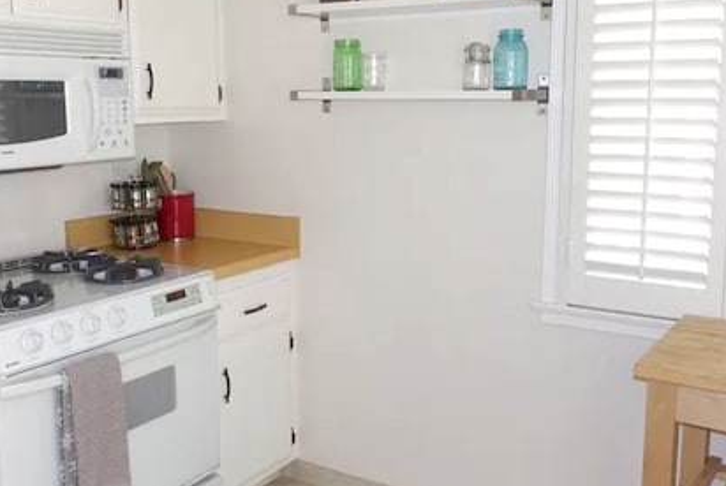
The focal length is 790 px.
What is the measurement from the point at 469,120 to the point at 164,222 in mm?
1296

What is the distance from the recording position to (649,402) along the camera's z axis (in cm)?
189

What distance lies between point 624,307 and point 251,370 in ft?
4.23

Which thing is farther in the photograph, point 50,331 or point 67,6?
point 67,6

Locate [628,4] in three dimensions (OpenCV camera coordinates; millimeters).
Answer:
(754, -681, 2252)

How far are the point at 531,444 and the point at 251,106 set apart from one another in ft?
5.24

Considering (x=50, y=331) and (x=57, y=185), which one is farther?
(x=57, y=185)

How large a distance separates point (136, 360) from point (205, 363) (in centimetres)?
32

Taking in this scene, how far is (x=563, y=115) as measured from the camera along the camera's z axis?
94.8 inches

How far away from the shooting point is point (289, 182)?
118 inches

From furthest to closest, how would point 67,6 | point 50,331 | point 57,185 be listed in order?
point 57,185
point 67,6
point 50,331

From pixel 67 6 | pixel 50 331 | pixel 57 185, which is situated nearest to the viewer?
pixel 50 331

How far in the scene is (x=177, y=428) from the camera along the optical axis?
2.43 metres

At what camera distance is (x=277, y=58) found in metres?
2.93

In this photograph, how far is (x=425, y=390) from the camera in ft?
9.27

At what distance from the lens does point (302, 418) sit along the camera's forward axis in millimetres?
3133

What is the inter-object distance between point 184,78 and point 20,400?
1351mm

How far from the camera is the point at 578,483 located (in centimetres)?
258

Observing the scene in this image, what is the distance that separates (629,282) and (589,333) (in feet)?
0.72

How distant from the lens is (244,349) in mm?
2784

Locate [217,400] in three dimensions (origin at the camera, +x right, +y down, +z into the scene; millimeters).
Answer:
(-478, 517, 2588)

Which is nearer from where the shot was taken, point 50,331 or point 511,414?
point 50,331

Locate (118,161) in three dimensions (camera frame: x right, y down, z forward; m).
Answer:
(-0.88, -0.30, 2.80)
